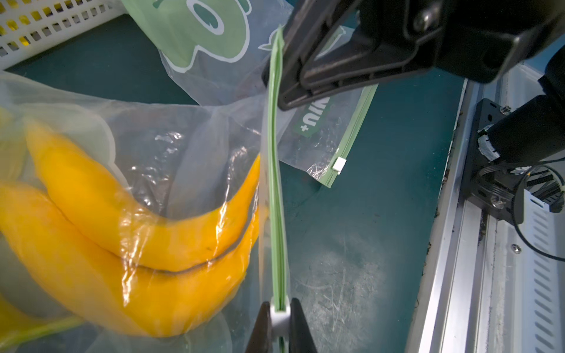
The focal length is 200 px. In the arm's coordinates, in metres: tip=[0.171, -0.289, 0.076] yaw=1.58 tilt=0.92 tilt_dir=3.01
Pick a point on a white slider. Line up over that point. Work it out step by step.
White slider: at (280, 319)
Spot straight below the gripper: (280, 294)
Offset right in the image ≈ -0.003 m
Offset up in the image ≈ -0.008 m
Image right, in the arm's axes = (cos(yaw), sin(yaw)) = (cos(1.58), sin(1.58)) = (-0.009, 1.000)
Image up, in the arm's axes = (-sin(yaw), cos(yaw)) = (-1.000, -0.009)
Move = offset right × image right + offset up × image up = -0.003 × (-0.009, 1.000) + (-0.008) × (-1.000, -0.009) = (0.008, -0.003) m
Target = tip + move = (0.171, -0.289) + (0.008, -0.003) = (0.179, -0.292) m
Length of the move = √(0.008² + (-0.003)²) = 0.009 m
Lined up already (within 0.02 m)? 0.009 < 0.02, so yes
